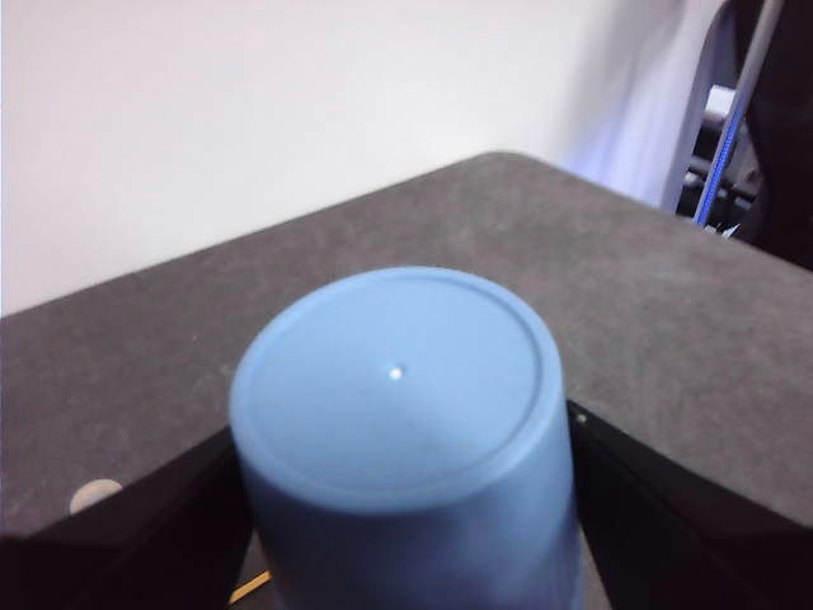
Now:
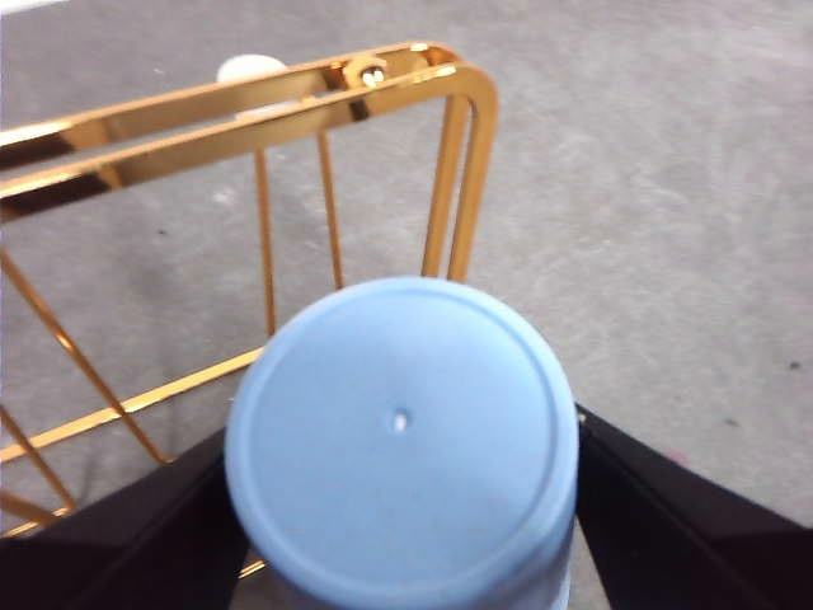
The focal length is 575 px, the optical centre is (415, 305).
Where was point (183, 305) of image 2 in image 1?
hidden
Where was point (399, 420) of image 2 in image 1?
moved
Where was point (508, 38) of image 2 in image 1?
hidden
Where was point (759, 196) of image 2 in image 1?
[666, 399]
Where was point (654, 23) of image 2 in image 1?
[573, 258]
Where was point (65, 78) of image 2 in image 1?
[121, 349]
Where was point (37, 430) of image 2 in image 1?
out of view
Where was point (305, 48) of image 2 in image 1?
hidden
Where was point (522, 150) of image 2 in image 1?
hidden
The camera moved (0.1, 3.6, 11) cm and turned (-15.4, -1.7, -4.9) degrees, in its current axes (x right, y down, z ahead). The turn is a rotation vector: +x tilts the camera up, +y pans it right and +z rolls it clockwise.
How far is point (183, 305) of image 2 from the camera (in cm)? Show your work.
Match in image 1: hidden, so can't triangulate
Estimated depth ~ 29.1 cm
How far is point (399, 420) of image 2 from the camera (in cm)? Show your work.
Match in image 1: it moved, so can't triangulate
Estimated depth ~ 9.2 cm
